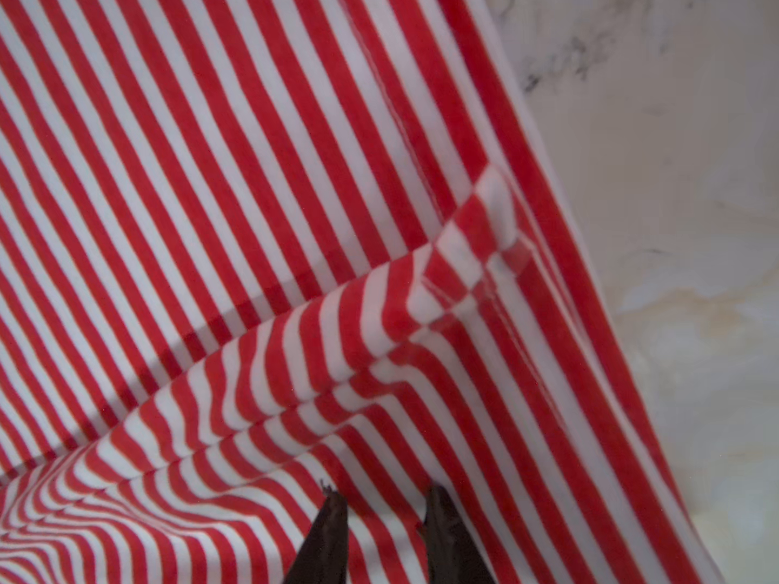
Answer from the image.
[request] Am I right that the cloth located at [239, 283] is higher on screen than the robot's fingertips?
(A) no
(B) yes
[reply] B
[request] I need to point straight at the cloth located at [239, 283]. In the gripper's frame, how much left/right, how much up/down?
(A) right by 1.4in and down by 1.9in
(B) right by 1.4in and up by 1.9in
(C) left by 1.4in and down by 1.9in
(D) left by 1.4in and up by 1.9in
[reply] D
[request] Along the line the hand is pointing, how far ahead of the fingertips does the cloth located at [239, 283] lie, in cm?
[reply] 2.5cm
